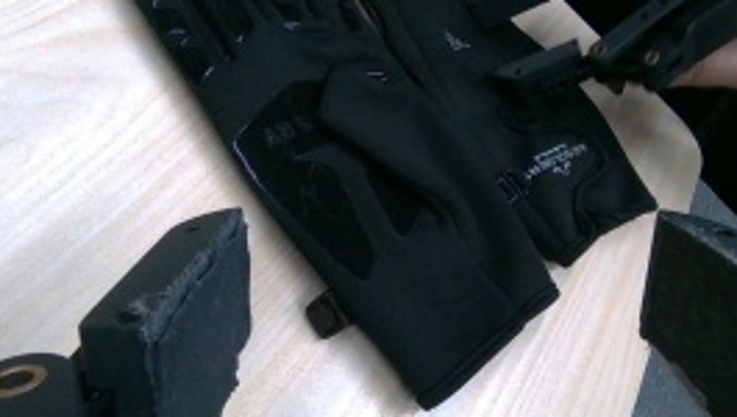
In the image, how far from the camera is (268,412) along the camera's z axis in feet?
0.59

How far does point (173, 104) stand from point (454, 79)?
121 millimetres

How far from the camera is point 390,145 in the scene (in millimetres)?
231

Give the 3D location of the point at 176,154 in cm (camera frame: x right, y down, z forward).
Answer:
(-6.4, -1.8, 20.6)

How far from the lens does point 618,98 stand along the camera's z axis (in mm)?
354

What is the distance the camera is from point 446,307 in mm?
208

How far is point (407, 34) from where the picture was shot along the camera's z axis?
26.7 centimetres

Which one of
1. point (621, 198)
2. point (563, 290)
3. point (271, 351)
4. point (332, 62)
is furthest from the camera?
point (621, 198)

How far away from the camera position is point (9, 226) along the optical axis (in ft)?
0.56

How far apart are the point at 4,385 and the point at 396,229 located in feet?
0.54

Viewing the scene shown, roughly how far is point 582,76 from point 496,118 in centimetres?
4.5

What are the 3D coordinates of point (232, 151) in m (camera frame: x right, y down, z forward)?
(-0.046, -0.019, 0.206)

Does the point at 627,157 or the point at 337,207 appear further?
the point at 627,157

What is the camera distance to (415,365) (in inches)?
7.67

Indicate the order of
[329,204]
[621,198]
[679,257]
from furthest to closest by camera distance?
[621,198]
[329,204]
[679,257]

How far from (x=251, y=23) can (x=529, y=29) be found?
0.595 ft

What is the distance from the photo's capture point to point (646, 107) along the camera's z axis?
0.36m

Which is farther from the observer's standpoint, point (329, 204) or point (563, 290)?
point (563, 290)

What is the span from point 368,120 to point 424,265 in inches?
2.35

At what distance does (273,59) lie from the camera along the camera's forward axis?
0.729 ft

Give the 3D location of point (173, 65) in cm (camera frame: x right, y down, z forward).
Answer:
(-7.0, -5.2, 22.1)

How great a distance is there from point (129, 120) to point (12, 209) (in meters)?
0.05
